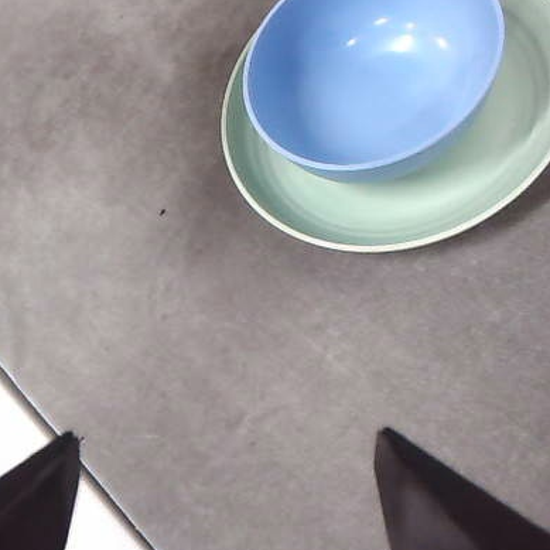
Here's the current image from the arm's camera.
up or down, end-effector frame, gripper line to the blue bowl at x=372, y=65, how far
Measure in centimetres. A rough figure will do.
Up: 6 centimeters
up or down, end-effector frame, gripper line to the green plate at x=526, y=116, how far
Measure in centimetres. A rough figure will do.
Up: 4 centimeters
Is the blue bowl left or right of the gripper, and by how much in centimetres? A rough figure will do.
Right: 9 centimeters
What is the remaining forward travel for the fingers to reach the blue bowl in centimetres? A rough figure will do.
31 centimeters
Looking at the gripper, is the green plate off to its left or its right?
Right
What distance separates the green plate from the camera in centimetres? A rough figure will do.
35 centimeters
